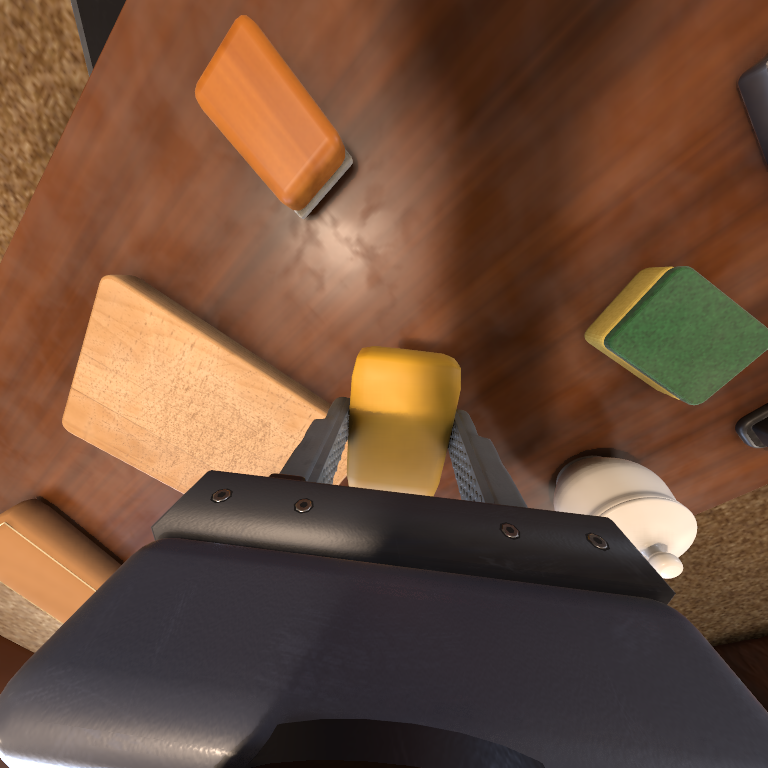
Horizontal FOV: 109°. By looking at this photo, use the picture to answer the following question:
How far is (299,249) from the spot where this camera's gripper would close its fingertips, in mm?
158

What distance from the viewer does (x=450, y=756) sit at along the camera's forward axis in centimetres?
3.0

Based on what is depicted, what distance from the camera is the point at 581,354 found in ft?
0.756

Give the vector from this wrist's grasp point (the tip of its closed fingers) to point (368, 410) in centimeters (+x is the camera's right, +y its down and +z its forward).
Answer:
(-1.7, -0.7, -2.4)

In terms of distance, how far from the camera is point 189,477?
0.922 ft

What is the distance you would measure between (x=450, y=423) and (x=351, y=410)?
5.2cm

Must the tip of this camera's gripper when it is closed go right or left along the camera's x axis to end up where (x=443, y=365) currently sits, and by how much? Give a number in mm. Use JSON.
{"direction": "right", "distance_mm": 19}

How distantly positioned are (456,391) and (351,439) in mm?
62

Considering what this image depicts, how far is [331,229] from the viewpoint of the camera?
8.23 inches

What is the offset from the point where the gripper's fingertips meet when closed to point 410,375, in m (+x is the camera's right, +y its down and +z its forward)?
(0.003, -0.025, -0.031)

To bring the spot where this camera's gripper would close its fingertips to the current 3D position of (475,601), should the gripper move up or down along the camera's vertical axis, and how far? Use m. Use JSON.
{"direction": "down", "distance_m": 0.019}

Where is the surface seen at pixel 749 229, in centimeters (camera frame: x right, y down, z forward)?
(25.9, -10.9, 19.1)

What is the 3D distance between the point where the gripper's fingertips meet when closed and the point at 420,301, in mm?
110

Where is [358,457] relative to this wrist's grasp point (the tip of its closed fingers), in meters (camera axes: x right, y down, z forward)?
(-0.024, 0.020, -0.012)

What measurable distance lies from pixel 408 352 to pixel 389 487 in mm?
79

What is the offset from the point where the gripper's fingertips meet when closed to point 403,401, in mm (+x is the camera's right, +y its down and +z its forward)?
(0, -12, -27)

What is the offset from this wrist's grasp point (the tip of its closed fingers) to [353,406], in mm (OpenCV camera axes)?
(-25, -9, -21)

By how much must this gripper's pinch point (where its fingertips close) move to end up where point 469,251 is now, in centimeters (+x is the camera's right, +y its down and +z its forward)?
(5.6, -12.2, 4.6)

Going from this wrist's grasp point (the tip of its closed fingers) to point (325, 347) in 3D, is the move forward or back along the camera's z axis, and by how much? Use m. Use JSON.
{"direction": "forward", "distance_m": 0.081}

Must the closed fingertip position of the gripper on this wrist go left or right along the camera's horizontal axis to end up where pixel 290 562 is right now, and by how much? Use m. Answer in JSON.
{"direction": "left", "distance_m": 0.028}
